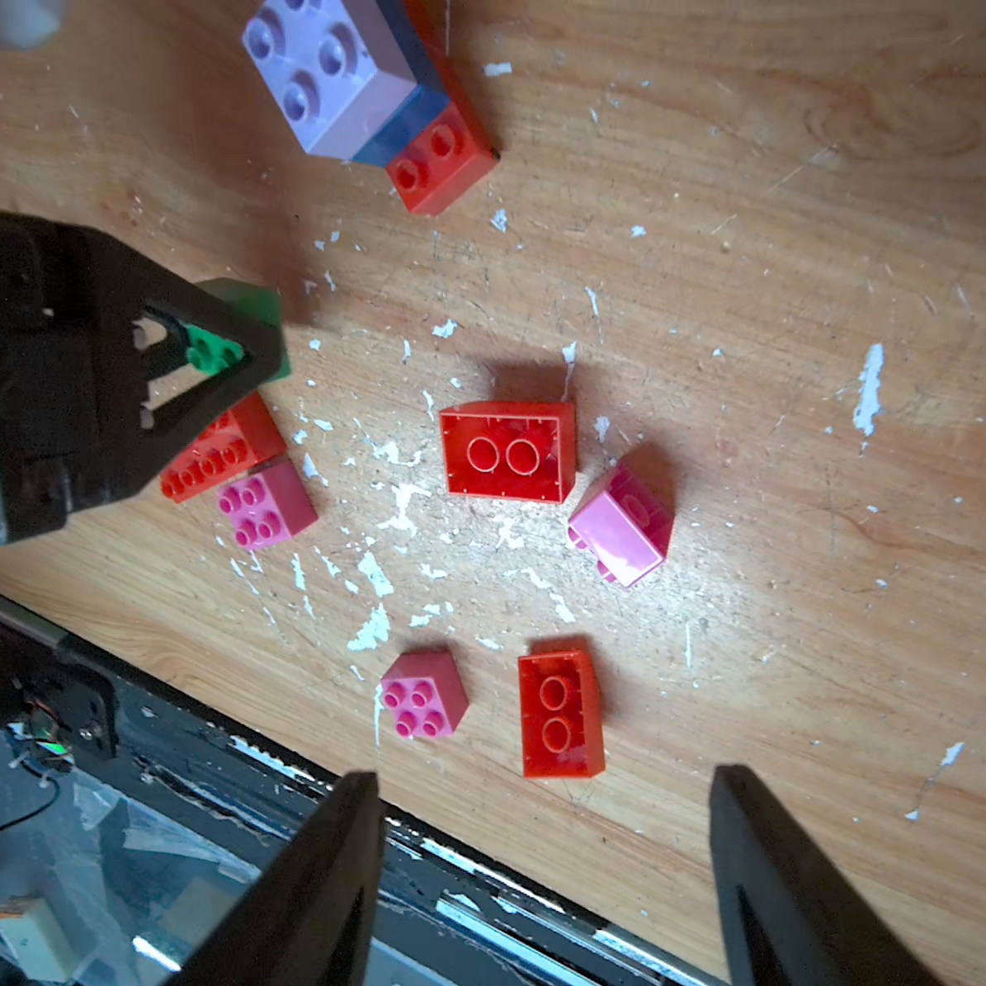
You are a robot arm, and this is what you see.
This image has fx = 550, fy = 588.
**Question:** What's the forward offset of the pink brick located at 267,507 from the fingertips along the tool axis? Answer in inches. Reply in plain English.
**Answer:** In the gripper's forward direction, the gap from the tips to the pink brick located at 267,507 measures 6.4 in.

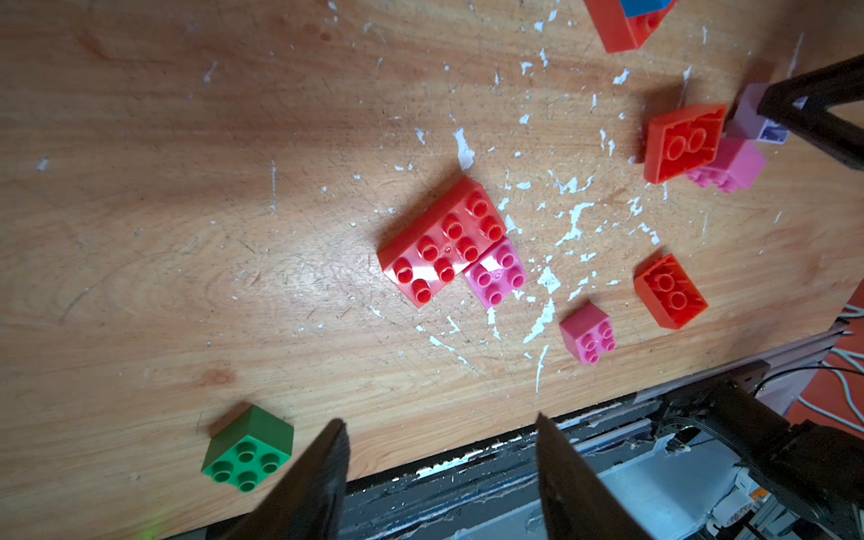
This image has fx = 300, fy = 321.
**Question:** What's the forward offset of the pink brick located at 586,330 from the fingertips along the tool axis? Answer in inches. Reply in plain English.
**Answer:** In the gripper's forward direction, the gap from the tips to the pink brick located at 586,330 measures 4.6 in.

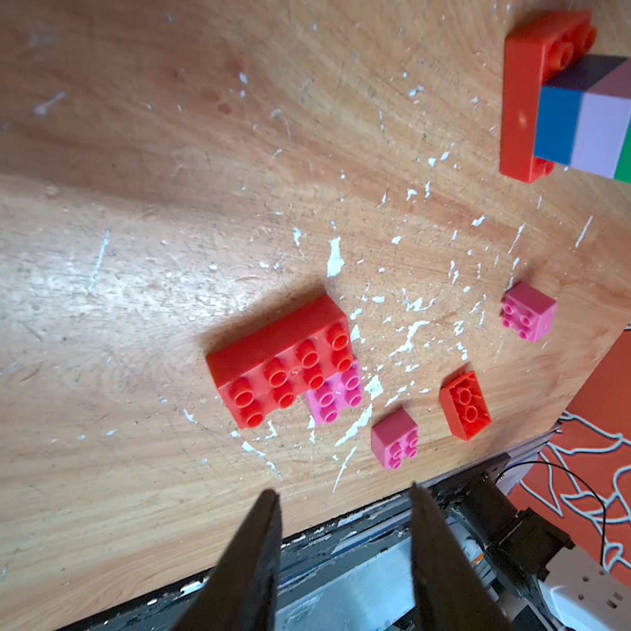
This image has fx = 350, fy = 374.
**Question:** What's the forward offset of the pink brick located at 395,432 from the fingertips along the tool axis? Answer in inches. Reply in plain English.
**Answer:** In the gripper's forward direction, the gap from the tips to the pink brick located at 395,432 measures 5.3 in.

